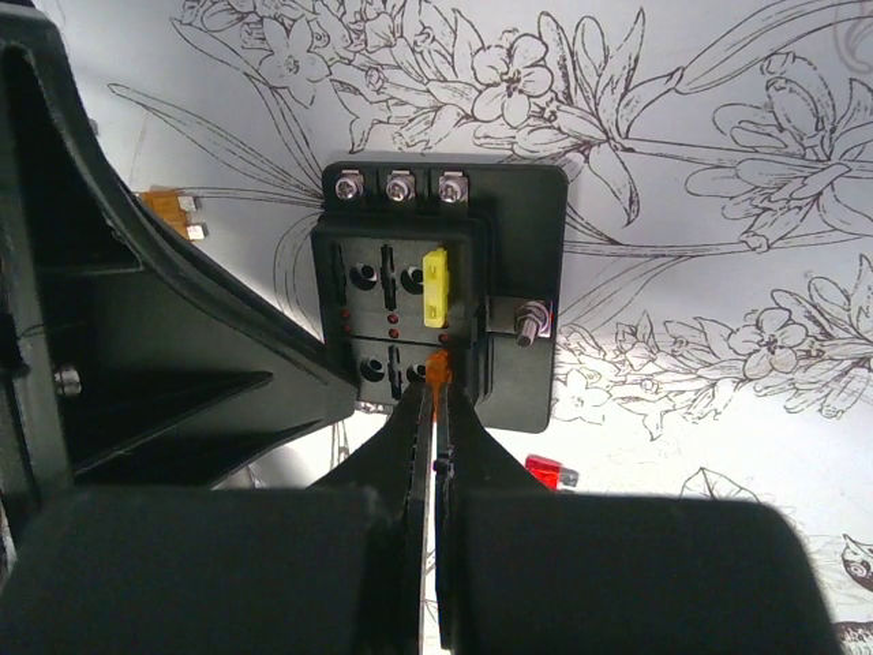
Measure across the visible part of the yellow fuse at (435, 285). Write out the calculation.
Real size ≈ 2.0 cm
Edge pixels: (435, 250), (435, 326)
Apparent size = 326 - 250 = 76 px
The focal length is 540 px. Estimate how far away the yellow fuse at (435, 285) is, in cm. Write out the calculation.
Distance = focal length × real size / apparent size = 540 × 2.0 / 76 = 14.2 cm
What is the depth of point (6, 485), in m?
0.094
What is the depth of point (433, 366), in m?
0.151
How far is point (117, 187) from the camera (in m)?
0.087
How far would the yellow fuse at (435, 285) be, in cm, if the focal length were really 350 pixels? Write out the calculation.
Distance = focal length × real size / apparent size = 350 × 2.0 / 76 = 9.2 cm
